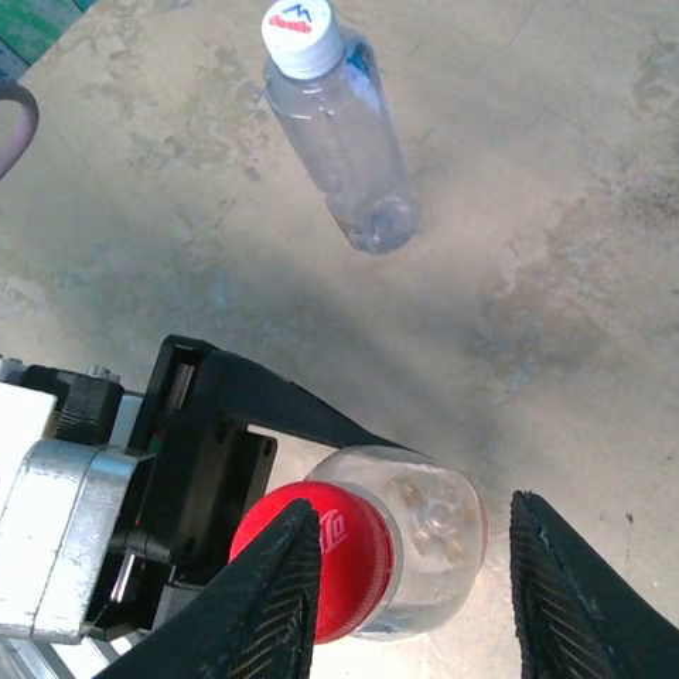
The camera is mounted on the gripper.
Query: Would the white cap at (303, 40) lead if the bright red round plastic cap at (354, 560) and the white cap at (303, 40) got reeled in toward the camera together?
a: no b: yes
Result: a
Query: Which of the bright red round plastic cap at (354, 560) or the white cap at (303, 40) would a wiper moving upward from the image's bottom border reach sooner?
a: the bright red round plastic cap b: the white cap
Result: a
